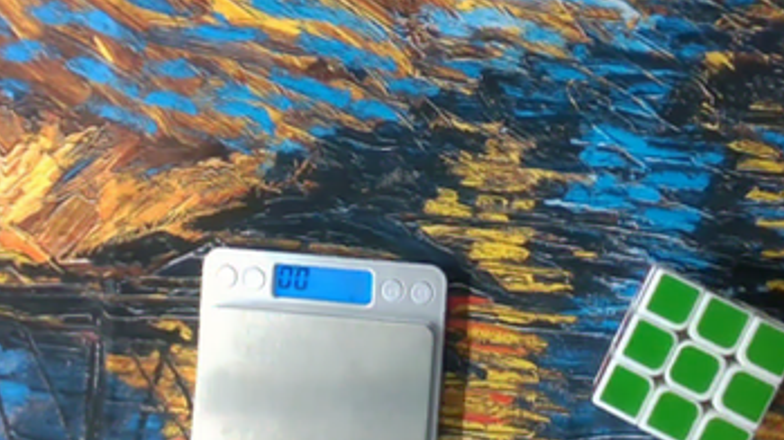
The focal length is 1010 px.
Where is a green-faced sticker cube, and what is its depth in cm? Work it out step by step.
Location: (702, 355)
Endpoints: (621, 329), (768, 407)
Size in the image = √((768 - 621)² + (407 - 329)²) = 166 px
Physical size ≈ 5.7 cm
Distance from the camera = focal length × physical size / size in the image = 1010 × 5.7 / 166 = 34.7 cm
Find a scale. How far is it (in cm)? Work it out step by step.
Location: (322, 324)
Endpoints: (196, 394), (436, 411)
Size in the image = √((436 - 196)² + (411 - 394)²) = 241 px
Physical size ≈ 10.2 cm
Distance from the camera = focal length × physical size / size in the image = 1010 × 10.2 / 241 = 42.7 cm
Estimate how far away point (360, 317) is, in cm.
42.3
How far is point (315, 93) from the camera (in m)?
0.436
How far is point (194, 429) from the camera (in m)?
0.430
